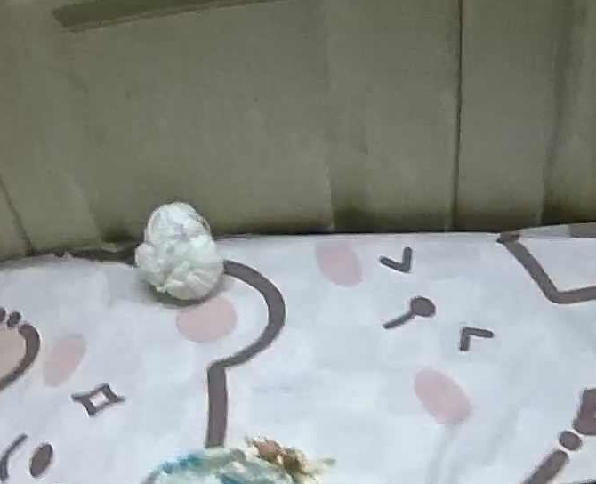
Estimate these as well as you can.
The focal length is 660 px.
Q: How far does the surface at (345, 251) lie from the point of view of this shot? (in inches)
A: It's about 19.0 inches away.
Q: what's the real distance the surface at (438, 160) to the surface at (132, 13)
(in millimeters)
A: Estimated: 231 millimeters.
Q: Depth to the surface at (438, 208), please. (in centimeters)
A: It's 49.1 centimeters away.
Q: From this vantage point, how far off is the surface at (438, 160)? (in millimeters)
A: Its depth is about 464 millimeters.
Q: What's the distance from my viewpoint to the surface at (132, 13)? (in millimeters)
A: Approximately 397 millimeters.
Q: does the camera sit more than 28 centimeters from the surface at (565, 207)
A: yes
